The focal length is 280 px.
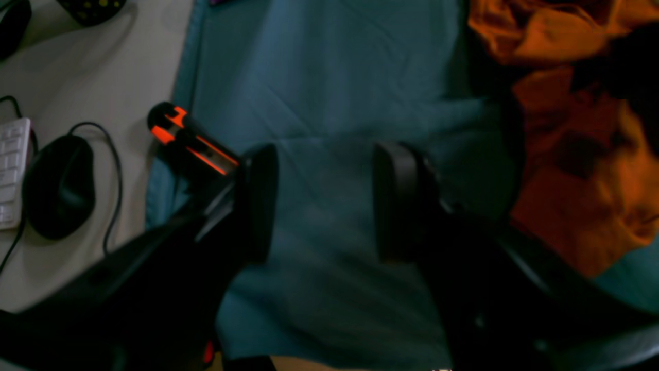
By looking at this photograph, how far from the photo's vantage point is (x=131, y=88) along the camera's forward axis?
0.34 m

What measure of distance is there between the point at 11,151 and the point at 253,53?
30.4 cm

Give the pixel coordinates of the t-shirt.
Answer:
(566, 196)

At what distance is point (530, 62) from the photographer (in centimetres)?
24.7

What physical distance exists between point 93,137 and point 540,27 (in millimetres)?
480

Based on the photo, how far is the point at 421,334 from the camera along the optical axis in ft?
0.73

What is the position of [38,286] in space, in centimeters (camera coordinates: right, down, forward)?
(-29.8, 9.8, 27.5)

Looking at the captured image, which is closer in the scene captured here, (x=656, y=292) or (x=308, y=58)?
(x=656, y=292)

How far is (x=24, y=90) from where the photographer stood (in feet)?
1.19

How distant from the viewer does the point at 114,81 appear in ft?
1.13

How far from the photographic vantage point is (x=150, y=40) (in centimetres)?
35.3

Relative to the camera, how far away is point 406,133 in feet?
0.90

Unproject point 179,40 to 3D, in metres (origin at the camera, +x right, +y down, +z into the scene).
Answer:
(-0.194, -0.183, 0.346)

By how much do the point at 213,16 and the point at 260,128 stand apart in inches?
7.11

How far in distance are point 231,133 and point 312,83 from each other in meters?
0.10

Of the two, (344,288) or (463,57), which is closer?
(344,288)

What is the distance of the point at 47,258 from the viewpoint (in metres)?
0.28

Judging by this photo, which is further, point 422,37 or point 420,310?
point 422,37
